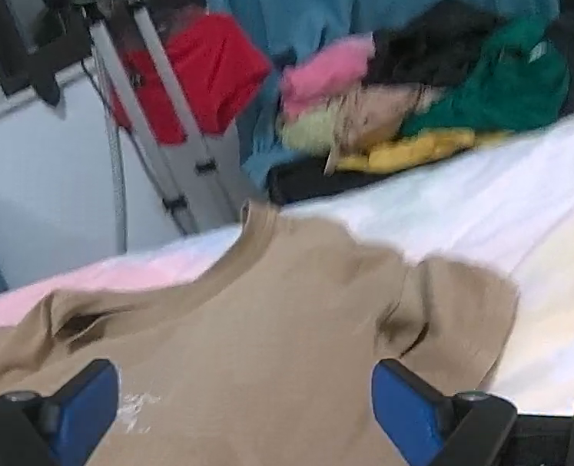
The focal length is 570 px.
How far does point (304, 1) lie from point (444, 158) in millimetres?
658

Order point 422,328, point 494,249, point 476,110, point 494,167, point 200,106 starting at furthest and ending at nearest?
point 200,106
point 476,110
point 494,167
point 494,249
point 422,328

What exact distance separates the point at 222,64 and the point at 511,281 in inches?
40.32

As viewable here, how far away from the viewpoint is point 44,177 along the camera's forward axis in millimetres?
1747

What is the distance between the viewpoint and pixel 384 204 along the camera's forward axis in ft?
1.816

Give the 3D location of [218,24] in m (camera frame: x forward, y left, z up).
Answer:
(1.228, 0.150, 0.473)

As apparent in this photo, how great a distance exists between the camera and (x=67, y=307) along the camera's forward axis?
0.493 meters

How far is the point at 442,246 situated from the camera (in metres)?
0.462

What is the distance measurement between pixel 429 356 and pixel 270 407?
0.105m

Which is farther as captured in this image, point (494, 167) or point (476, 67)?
point (476, 67)

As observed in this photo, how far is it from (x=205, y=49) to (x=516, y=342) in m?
1.079

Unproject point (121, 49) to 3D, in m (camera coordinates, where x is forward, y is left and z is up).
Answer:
(1.156, 0.356, 0.401)

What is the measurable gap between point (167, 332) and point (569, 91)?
37.42 inches

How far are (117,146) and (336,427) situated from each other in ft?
3.468

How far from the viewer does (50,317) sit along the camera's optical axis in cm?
49.6

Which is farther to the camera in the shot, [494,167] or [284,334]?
[494,167]

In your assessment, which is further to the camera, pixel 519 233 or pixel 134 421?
pixel 519 233

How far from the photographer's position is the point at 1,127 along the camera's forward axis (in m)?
1.685

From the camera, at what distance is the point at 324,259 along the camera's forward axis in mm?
435

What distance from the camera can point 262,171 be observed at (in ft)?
4.601

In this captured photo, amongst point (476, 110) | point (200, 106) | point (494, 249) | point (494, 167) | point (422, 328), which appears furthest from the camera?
point (200, 106)

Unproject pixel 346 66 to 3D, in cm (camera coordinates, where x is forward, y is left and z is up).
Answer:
(136.0, -15.1, 41.0)

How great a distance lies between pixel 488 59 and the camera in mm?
1155
